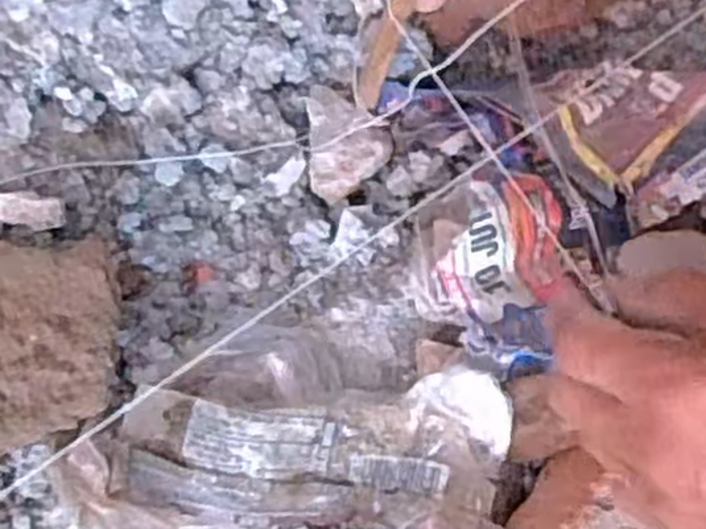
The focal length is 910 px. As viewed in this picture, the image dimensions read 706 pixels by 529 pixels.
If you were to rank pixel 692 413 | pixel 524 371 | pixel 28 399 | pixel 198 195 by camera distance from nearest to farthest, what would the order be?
pixel 692 413 → pixel 28 399 → pixel 524 371 → pixel 198 195

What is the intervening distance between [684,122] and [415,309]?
5.49 inches

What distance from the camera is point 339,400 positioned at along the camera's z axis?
36.0 centimetres

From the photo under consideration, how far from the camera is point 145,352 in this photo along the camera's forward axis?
0.363 meters

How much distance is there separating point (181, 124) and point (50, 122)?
2.27 inches

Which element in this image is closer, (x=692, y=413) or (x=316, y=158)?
(x=692, y=413)

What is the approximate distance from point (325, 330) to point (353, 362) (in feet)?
0.057

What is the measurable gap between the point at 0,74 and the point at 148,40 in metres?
0.066

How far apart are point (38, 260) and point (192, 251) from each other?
71mm

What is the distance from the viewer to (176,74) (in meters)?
0.415

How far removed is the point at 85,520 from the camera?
328mm

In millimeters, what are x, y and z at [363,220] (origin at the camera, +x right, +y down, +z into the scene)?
(5, -19, 403)

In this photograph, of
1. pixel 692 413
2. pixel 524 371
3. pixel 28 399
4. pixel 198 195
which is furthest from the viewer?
pixel 198 195

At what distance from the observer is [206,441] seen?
0.341 m

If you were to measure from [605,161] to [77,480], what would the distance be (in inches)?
9.71

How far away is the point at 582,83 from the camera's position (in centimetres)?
39.3

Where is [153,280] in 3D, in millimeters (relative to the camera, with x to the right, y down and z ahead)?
(-86, 7, 391)

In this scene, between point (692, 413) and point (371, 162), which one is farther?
point (371, 162)

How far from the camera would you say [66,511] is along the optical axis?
32.9 centimetres

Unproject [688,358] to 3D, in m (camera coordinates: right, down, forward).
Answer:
(0.095, 0.026, 0.259)

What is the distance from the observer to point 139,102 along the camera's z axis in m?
0.411

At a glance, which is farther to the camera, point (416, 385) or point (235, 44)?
point (235, 44)

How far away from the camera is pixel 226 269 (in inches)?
15.59
